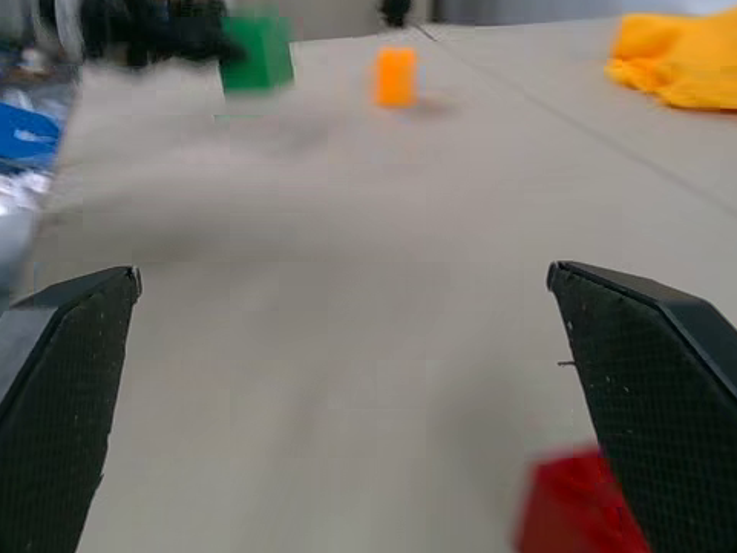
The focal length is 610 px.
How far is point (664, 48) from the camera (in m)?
0.582
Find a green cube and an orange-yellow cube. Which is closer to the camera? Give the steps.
Green cube: at (261, 34), depth ~ 37.5 cm
Orange-yellow cube: at (397, 62), depth ~ 53.4 cm
Compare the depths: 37.5 < 53.4
Closer to the camera: green cube
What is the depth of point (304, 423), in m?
0.224
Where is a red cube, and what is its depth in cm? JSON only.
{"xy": [584, 552], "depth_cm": 14.8}
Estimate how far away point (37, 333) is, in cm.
7.1
